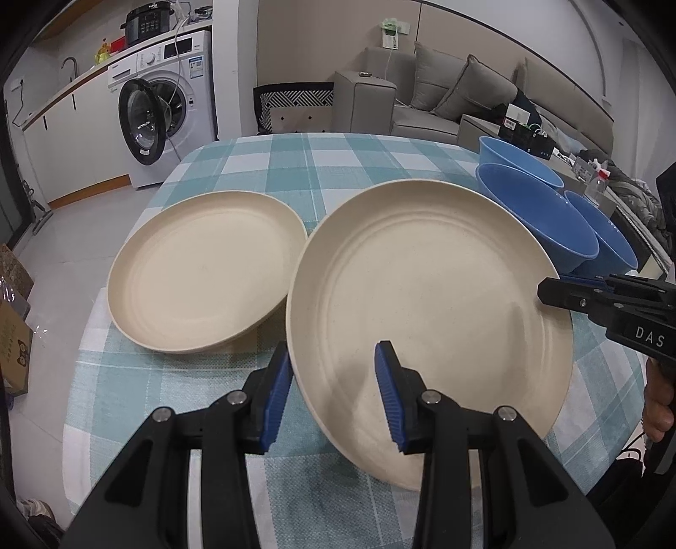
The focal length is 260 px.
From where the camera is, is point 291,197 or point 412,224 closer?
point 412,224

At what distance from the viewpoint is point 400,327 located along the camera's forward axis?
151 millimetres

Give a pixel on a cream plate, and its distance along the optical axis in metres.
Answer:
[423, 296], 0.161 metres

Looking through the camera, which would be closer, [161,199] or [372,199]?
[372,199]

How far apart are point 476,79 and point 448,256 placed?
4.611 feet

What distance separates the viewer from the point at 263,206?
0.26 m

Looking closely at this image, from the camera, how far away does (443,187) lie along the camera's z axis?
174mm

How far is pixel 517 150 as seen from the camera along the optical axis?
358mm

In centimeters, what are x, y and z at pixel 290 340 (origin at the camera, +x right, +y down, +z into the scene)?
(-2.1, 2.7, 11.4)

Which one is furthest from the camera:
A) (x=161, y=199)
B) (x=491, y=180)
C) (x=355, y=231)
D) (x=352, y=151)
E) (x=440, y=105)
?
(x=440, y=105)

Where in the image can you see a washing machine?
(165,114)

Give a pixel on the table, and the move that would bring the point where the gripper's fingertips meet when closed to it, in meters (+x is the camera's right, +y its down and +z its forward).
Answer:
[338,169], offset (0.004, -0.206, 0.244)

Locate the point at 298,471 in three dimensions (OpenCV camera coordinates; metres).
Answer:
(-0.023, 0.115, 0.124)

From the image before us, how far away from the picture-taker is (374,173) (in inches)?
14.70

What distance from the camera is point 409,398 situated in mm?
77

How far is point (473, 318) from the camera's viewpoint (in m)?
0.16

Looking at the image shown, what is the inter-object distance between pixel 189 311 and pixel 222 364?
0.194 feet

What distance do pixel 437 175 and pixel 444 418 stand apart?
16.84 inches

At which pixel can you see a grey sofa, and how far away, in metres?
(426, 125), 1.001 metres

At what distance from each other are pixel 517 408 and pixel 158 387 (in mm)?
248

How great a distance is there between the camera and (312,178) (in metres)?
0.35
